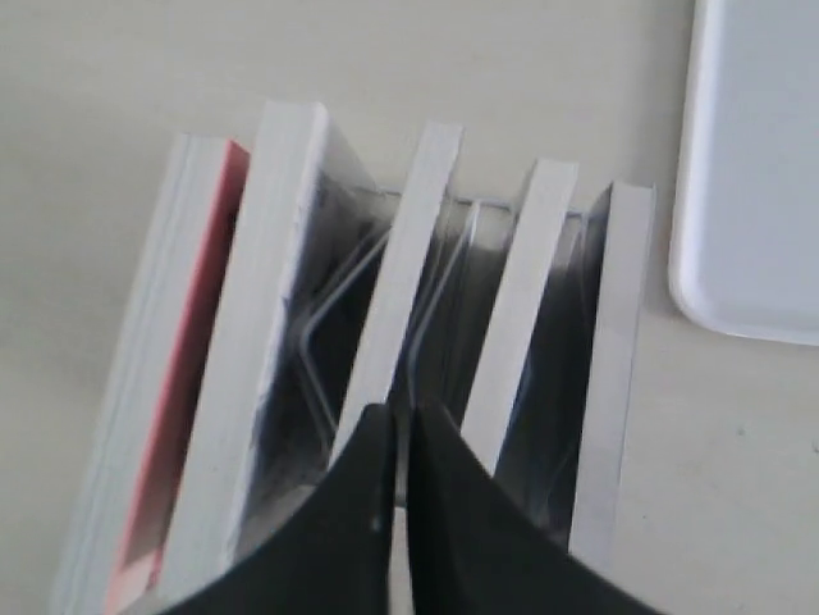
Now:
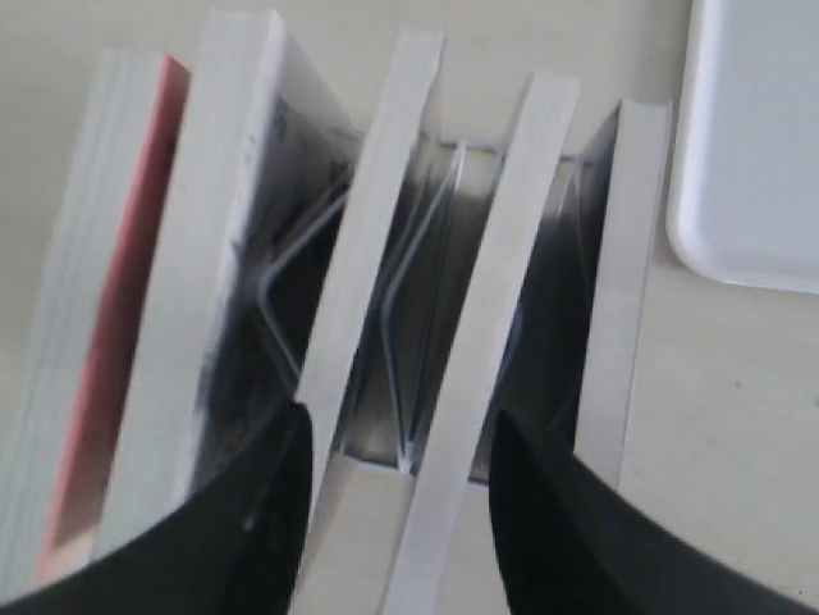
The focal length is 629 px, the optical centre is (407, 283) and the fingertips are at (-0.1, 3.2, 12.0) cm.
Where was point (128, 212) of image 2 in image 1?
[196, 274]
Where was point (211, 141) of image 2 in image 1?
[266, 212]
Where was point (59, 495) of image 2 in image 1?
[129, 522]
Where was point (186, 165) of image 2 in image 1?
[245, 233]
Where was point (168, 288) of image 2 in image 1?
[229, 340]
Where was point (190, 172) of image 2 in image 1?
[248, 238]
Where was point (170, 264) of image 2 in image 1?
[231, 319]
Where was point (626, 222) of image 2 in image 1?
[617, 282]
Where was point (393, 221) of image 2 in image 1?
[420, 279]
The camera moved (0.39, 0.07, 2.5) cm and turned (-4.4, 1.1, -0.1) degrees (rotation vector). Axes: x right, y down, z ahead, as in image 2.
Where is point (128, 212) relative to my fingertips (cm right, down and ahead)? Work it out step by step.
Match in image 1: (196, 274)
Lens distortion: small
With the camera's turn undone = (196, 274) rotated by (4.4, -1.1, 0.1) degrees = (182, 225)
Disparity in x = 182 - 128 = 54 px
Pixels from centre = 182 - 407 = -225 px
Depth = (focal length * move right - pixels from centre * move ahead) / disparity = (629 * 0.39 - (-225) * 2.5) / 54 = (245.31 - (-562.5)) / 54 = 807.81 / 54 = 15.0 cm
Right of the camera = (x - centre x) * depth / focal length = (128 - 407) * 15.0 / 629 = -6.7 cm
Down from the camera = (y - centre y) * depth / focal length = (212 - 283) * 15.0 / 629 = -1.7 cm
Offset = (right, down, depth) - fingertips = (-6.7, -1.7, 15.0) - (-0.1, 3.2, 12.0) = (-6.6, -4.9, 3.0) cm
Between the fingers? no
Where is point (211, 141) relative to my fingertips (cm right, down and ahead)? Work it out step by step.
Match in image 1: (266, 212)
Lens distortion: small
With the camera's turn undone = (266, 212) rotated by (4.4, -1.1, 0.1) degrees = (252, 162)
Disparity in x = 252 - 211 = 41 px
Pixels from centre = 252 - 407 = -155 px
Depth = (focal length * move right - pixels from centre * move ahead) / disparity = (629 * 0.39 - (-155) * 2.5) / 41 = (245.31 - (-387.5)) / 41 = 632.81 / 41 = 15.4 cm
Right of the camera = (x - centre x) * depth / focal length = (211 - 407) * 15.4 / 629 = -4.8 cm
Down from the camera = (y - centre y) * depth / focal length = (141 - 283) * 15.4 / 629 = -3.5 cm
Offset = (right, down, depth) - fingertips = (-4.8, -3.5, 15.4) - (-0.1, 3.2, 12.0) = (-4.7, -6.7, 3.4) cm
Between the fingers? no
